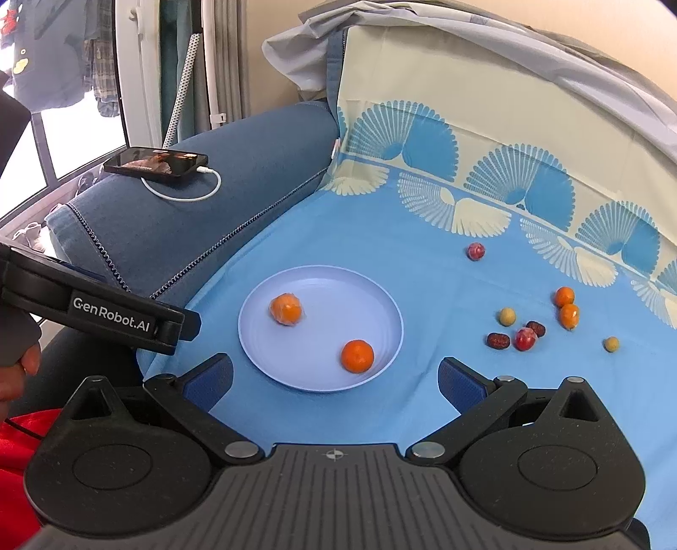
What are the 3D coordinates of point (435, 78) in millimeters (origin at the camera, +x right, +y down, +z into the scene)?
(216, -448, 560)

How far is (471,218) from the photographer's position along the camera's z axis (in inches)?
24.10

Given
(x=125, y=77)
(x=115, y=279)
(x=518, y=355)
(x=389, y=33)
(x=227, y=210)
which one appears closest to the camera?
(x=115, y=279)

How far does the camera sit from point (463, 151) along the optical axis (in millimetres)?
612

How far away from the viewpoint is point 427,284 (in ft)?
1.529

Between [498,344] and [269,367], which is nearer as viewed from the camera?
[269,367]

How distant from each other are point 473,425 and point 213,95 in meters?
0.953

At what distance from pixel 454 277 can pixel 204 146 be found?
0.453 metres

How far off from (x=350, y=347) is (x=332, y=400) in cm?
6.2

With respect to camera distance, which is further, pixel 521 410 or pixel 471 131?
pixel 471 131

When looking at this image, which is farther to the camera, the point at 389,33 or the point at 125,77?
the point at 125,77

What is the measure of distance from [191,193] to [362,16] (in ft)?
1.911

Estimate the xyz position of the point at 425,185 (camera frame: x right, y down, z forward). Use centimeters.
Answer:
(20.1, -22.2, 67.2)

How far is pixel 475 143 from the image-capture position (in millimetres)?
591

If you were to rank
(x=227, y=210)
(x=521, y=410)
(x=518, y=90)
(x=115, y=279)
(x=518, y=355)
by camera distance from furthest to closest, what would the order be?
(x=518, y=90) → (x=227, y=210) → (x=518, y=355) → (x=115, y=279) → (x=521, y=410)

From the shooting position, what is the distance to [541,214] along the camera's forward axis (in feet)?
1.949

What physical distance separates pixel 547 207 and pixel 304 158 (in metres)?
0.542

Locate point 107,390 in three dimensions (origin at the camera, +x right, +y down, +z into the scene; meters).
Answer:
(-0.067, 0.031, 0.071)

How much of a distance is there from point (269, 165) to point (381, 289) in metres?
0.284

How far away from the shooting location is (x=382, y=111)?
0.634 metres

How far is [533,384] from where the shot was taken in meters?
0.333

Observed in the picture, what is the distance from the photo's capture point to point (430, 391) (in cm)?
32.8

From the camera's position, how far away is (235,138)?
1.571 feet
